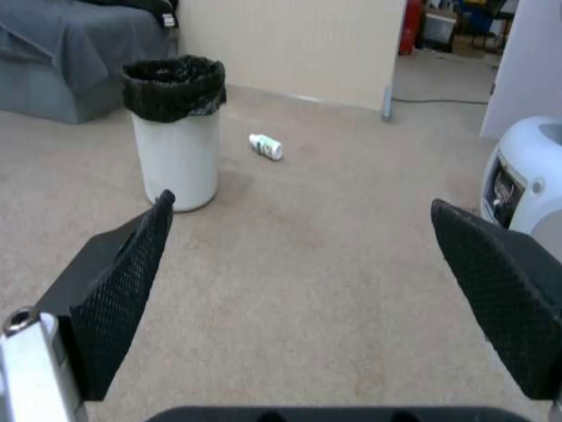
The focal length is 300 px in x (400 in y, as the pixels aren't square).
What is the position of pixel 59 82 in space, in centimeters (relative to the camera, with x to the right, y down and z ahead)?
(-80.9, -35.1, 110.0)

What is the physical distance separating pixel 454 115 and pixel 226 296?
165.1cm

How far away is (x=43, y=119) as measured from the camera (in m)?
1.17

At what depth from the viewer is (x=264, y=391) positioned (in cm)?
45.9

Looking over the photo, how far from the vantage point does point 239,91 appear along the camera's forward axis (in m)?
1.67

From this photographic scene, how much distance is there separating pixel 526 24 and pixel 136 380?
1678 mm

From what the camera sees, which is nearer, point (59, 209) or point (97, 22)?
point (59, 209)

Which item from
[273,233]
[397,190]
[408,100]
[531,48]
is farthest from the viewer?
[408,100]

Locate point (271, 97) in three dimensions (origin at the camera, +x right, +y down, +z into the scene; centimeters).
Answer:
(-5.4, -45.8, 164.3)

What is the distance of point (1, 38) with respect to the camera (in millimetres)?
1049

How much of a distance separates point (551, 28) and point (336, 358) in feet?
4.77

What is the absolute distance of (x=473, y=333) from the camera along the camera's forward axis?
0.57 m

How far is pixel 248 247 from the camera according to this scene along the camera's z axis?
2.325 ft

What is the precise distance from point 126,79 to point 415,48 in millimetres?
4025

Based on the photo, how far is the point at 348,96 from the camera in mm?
1637

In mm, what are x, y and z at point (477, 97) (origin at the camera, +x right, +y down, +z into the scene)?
(1391, -600, 2124)

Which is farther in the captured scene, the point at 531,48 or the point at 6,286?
the point at 531,48

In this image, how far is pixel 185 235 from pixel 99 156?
0.48 metres

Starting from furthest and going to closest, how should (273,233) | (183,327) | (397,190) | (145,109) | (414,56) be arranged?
(414,56) > (397,190) > (273,233) > (145,109) > (183,327)

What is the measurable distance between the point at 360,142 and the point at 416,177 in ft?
0.92

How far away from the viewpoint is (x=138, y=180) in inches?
35.26

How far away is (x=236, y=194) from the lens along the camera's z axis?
87.3 centimetres
